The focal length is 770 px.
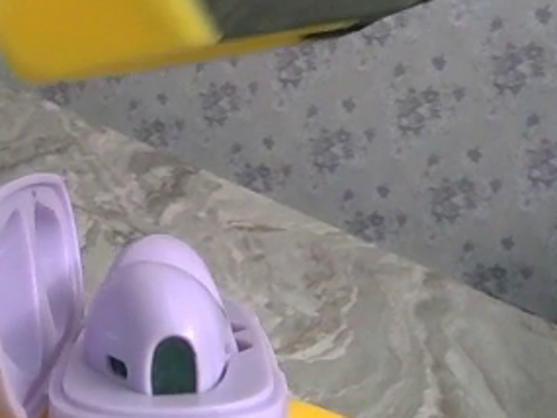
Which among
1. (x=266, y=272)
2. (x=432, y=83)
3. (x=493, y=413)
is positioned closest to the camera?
(x=493, y=413)

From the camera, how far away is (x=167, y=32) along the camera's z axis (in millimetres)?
116

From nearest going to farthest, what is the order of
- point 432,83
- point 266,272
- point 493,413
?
1. point 493,413
2. point 266,272
3. point 432,83

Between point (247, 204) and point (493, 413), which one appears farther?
point (247, 204)

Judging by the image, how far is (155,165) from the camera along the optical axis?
2.182 ft

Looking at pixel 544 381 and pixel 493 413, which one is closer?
pixel 493 413

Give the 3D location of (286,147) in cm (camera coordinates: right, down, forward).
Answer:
(0.6, -5.9, 74.3)

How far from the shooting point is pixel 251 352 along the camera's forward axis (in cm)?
7.0

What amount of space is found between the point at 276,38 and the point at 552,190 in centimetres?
61.6

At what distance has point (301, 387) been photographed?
48.9 cm

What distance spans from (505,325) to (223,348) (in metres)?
0.59

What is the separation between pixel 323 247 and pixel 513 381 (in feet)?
0.55

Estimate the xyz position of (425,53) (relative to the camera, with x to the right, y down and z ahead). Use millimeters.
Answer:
(123, -133, 673)

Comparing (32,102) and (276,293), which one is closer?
(276,293)

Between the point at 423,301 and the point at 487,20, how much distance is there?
234mm

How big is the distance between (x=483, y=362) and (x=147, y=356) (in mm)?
548

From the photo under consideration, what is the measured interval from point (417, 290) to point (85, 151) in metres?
0.30

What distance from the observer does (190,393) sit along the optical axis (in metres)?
0.06

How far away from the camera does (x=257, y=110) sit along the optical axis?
2.414 feet

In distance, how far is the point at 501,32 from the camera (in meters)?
0.65

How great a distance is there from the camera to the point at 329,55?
0.69 metres

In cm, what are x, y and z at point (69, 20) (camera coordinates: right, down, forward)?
(-3.4, -3.1, 12.2)

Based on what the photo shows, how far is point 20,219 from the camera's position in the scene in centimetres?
6.9
